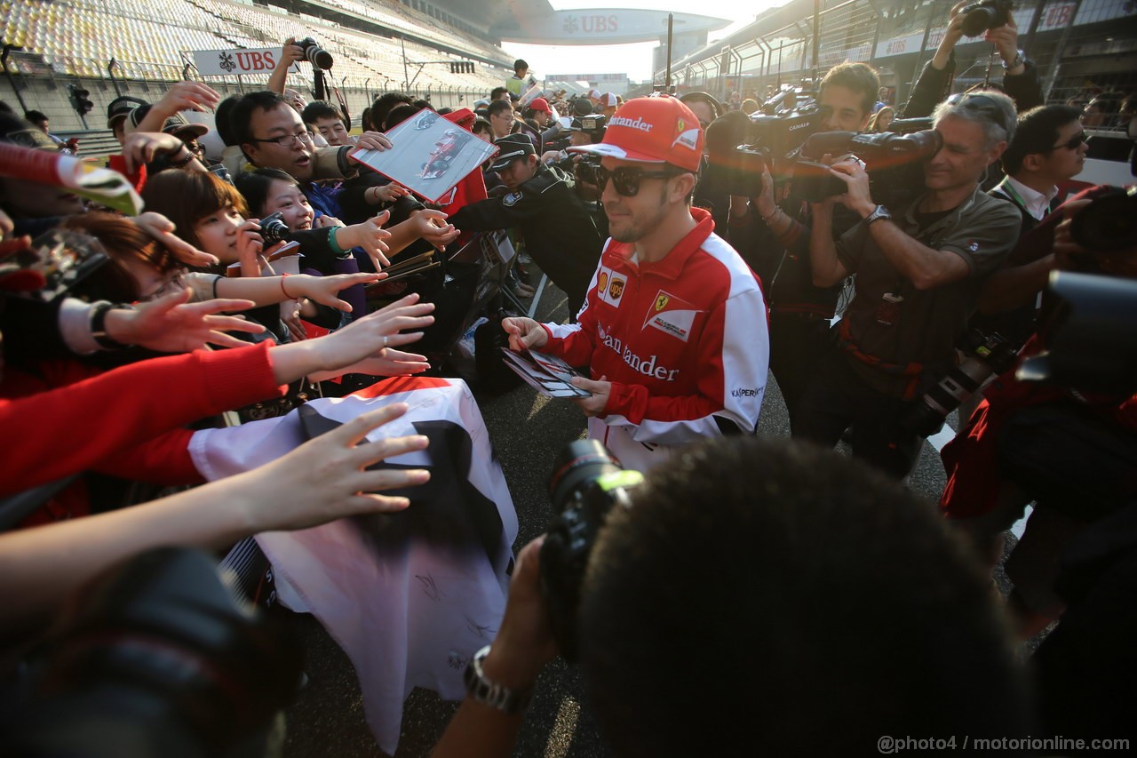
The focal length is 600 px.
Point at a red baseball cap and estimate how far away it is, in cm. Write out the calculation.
Location: (652, 133)
Edges: (568, 148), (703, 133)
Size in pixels = √((703 − 568)² + (148 − 133)²) = 136 px
Real size ≈ 22.8 cm
Depth = focal length × real size ÷ size in pixels = 600 × 22.8 ÷ 136 = 100.6 cm
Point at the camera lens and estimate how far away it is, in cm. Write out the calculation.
Location: (579, 469)
Edges: (549, 493), (604, 447)
Size in pixels = √((604 − 549)² + (493 − 447)²) = 72 px
Real size ≈ 6.7 cm
Depth = focal length × real size ÷ size in pixels = 600 × 6.7 ÷ 72 = 55.8 cm
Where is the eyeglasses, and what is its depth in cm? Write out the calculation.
Location: (628, 179)
Edges: (596, 181), (682, 172)
Size in pixels = √((682 − 596)² + (181 − 172)²) = 86 px
Real size ≈ 14.7 cm
Depth = focal length × real size ÷ size in pixels = 600 × 14.7 ÷ 86 = 102.6 cm
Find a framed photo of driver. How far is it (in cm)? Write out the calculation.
Location: (427, 155)
Edges: (353, 159), (497, 150)
Size in pixels = √((497 − 353)² + (159 − 150)²) = 144 px
Real size ≈ 33.4 cm
Depth = focal length × real size ÷ size in pixels = 600 × 33.4 ÷ 144 = 139.2 cm
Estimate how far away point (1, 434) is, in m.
0.53
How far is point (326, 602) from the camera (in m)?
0.80
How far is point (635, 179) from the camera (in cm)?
101.8
